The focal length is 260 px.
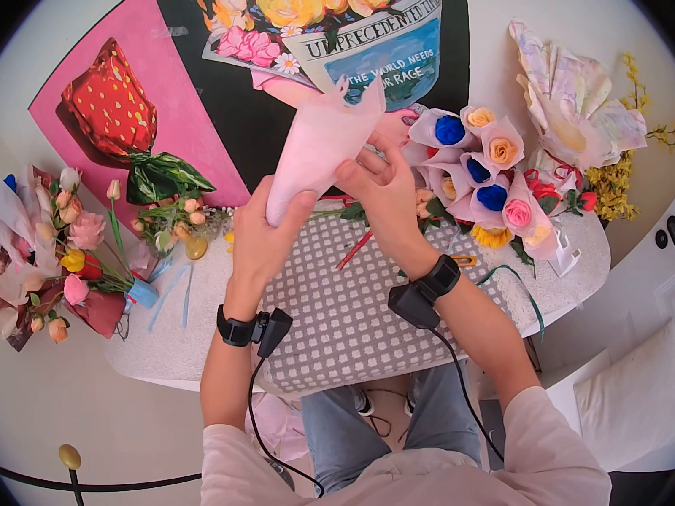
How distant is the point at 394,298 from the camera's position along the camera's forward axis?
0.933 ft

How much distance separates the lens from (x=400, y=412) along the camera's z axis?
3.026ft

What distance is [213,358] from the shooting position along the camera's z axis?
295 mm

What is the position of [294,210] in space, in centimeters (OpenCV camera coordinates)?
(-4.3, -4.3, 25.7)

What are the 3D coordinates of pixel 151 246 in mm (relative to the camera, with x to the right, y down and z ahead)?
(-462, -21, 525)

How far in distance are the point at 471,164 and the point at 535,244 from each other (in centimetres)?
18.7

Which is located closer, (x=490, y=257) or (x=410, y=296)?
(x=410, y=296)

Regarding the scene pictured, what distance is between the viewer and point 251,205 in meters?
0.265

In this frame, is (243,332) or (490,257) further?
(490,257)

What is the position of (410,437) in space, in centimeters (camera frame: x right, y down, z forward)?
(19.4, 48.2, 53.5)

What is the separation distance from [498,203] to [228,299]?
0.450 meters

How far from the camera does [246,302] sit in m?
0.287

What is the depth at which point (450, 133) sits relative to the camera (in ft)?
1.260

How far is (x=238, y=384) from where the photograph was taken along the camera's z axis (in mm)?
294

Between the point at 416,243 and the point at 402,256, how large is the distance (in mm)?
22

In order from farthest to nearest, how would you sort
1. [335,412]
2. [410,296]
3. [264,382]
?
[335,412] > [264,382] > [410,296]

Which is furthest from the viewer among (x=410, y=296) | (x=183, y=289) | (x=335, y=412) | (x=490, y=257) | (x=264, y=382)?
(x=335, y=412)

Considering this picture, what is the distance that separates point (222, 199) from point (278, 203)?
36.5cm

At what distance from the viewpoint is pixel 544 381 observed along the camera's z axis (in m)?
0.787

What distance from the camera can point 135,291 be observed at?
0.428 meters

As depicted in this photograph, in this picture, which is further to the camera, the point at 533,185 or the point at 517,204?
the point at 533,185

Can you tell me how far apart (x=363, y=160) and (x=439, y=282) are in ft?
0.551

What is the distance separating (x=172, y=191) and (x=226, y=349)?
0.425m
